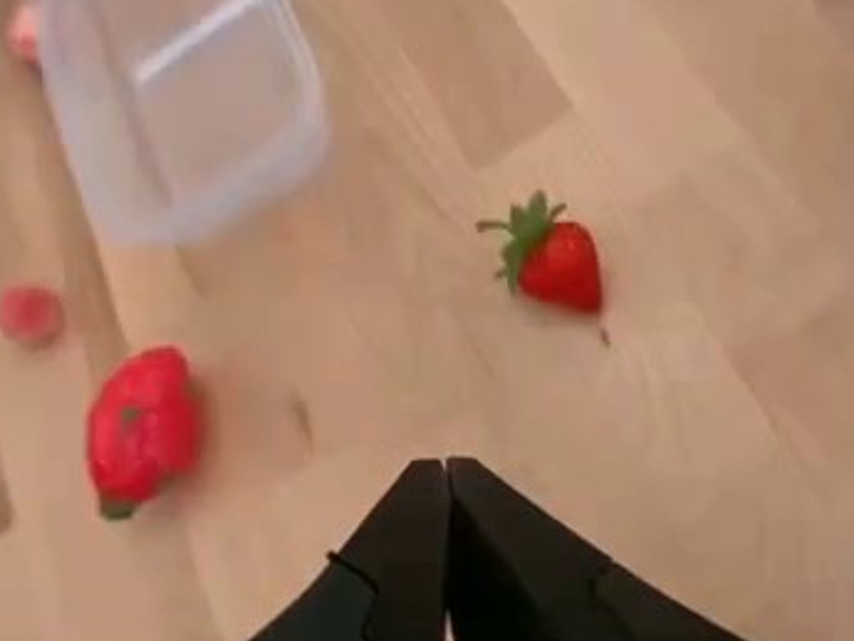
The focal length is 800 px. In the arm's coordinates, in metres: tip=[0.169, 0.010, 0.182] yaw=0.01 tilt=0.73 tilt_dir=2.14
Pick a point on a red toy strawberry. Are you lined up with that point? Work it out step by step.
Red toy strawberry: pixel (147, 424)
Where the gripper would land, going straight down: (634, 528)
Error right in the image ≈ -0.186 m
Error up in the image ≈ 0.044 m
Image right, in the arm's axes = (cos(yaw), sin(yaw)) = (cos(0.01), sin(0.01)) = (1.000, 0.010)
Image up, in the arm's axes = (-sin(yaw), cos(yaw)) = (-0.010, 1.000)
Move = error right × image right + error up × image up = -0.186 × (1.000, 0.010) + 0.044 × (-0.010, 1.000) = (-0.186, 0.042) m
Goal = tip + move = (0.169, 0.010) + (-0.186, 0.042) = (-0.017, 0.052) m
Length of the move = √((-0.186)² + 0.042²) = 0.191 m
Lined up (within 0.02 m)? 0.191 ≥ 0.02, so no
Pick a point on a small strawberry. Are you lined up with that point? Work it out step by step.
Small strawberry: pixel (548, 253)
Where the gripper would land, going straight down: (634, 528)
Error right in the image ≈ -0.020 m
Error up in the image ≈ 0.098 m
Image right, in the arm's axes = (cos(yaw), sin(yaw)) = (cos(0.01), sin(0.01)) = (1.000, 0.010)
Image up, in the arm's axes = (-sin(yaw), cos(yaw)) = (-0.010, 1.000)
Move = error right × image right + error up × image up = -0.020 × (1.000, 0.010) + 0.098 × (-0.010, 1.000) = (-0.021, 0.098) m
Goal = tip + move = (0.169, 0.010) + (-0.021, 0.098) = (0.148, 0.108) m
Length of the move = √((-0.021)² + 0.098²) = 0.100 m
Lined up (within 0.02 m)? 0.100 ≥ 0.02, so no
